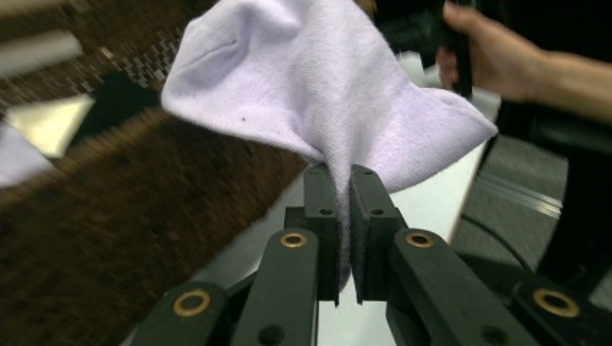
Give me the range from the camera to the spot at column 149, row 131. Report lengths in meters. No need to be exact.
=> 0.14 meters
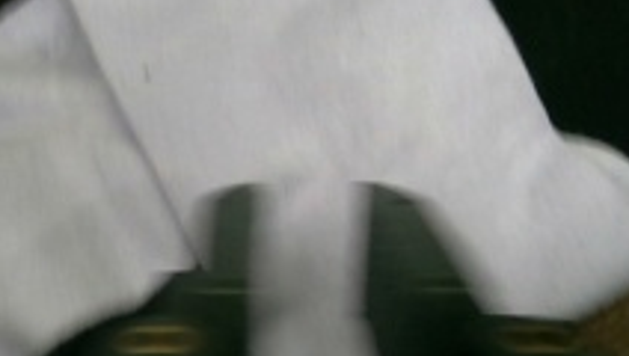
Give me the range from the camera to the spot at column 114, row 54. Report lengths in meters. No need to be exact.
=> 0.13 meters
